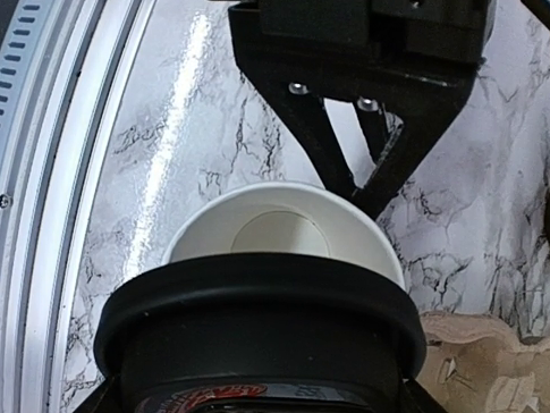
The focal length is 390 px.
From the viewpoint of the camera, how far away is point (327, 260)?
76 mm

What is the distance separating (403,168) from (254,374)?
0.251 ft

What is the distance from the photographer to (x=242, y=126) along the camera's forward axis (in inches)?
9.42

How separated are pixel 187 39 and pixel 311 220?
0.545 ft

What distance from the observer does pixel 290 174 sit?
0.240 m

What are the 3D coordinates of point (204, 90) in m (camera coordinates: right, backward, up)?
(-0.044, -0.239, 0.074)

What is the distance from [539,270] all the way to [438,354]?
0.098 m

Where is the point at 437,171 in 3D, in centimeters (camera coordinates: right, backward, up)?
(10.5, -23.9, 2.2)

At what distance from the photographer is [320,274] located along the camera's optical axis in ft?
0.241

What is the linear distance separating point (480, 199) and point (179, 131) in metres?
0.203

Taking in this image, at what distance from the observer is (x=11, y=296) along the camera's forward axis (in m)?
0.246

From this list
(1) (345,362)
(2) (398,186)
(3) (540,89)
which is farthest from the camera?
(3) (540,89)

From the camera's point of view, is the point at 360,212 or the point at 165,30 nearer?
the point at 360,212

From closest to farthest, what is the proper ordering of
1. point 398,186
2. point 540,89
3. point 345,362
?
point 345,362
point 398,186
point 540,89

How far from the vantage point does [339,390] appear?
6.9 centimetres

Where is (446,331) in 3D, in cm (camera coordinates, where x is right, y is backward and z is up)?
(9.7, -19.9, -7.0)

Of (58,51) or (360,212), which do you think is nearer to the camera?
(360,212)

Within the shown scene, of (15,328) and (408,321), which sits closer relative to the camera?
(408,321)

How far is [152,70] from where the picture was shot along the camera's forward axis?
0.784 ft

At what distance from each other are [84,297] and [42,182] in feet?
0.288

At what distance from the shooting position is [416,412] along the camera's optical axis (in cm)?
7.4

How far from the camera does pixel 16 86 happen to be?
242mm

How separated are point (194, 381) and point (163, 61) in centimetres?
22.2
